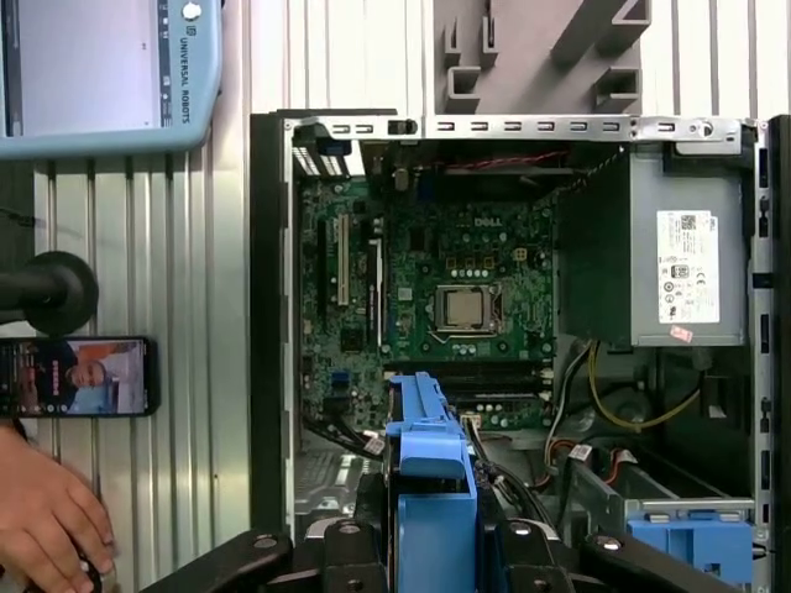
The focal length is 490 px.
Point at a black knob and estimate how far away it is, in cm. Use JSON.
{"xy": [43, 293], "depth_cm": 45.0}
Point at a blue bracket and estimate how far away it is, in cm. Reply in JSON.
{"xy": [692, 544], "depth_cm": 32.1}
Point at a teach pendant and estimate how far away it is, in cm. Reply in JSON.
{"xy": [111, 68], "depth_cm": 45.9}
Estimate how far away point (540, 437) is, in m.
0.480
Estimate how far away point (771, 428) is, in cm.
32.4
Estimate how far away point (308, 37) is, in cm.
49.0
